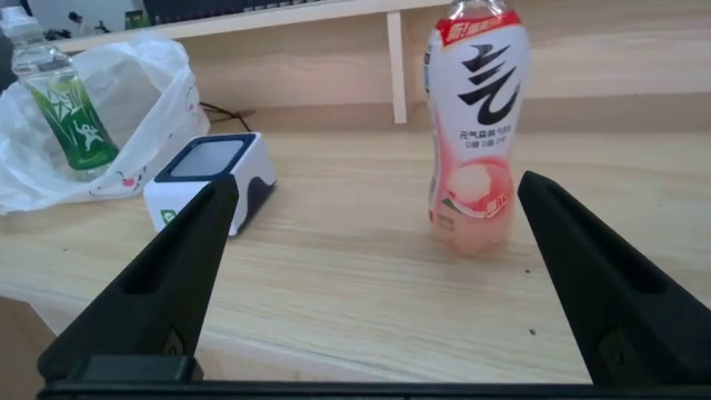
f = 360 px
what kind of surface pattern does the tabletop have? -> It has a light wood-grain pattern.
When you look at this photo, can you tell me which of the two, the pink peach-drink bottle at 478,126 or the spot at pixel 576,113, is positioned farther away from the camera that took it? Answer in a sentence. -> The spot at pixel 576,113 is deeper.
I'm wondering how far the spot at pixel 576,113 is from the spot at pixel 488,140. Answer in a sentence. -> The distance is about 32.2cm.
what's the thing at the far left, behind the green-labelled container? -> It's a white plastic bag.
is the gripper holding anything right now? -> No, the jaws are open and nothing is gripped between them.
Distance of the spot at pixel 488,140 from camera < 12cm? Return a boolean. -> False
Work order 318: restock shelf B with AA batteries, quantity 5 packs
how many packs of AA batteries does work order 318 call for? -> Work order 318 calls for 5 packs of AA batteries.
